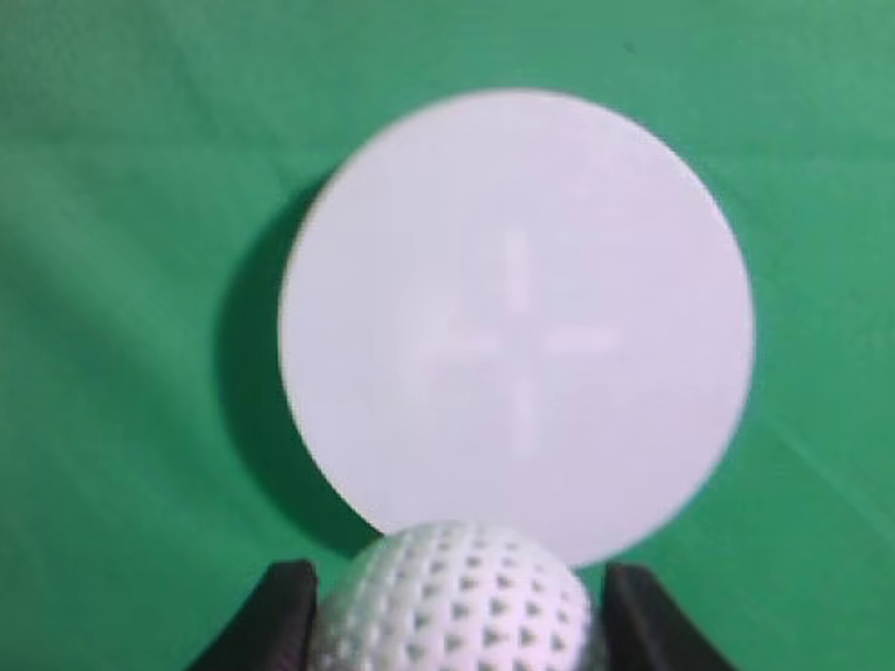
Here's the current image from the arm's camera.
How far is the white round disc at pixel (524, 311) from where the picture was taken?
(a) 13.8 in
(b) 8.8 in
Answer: (b)
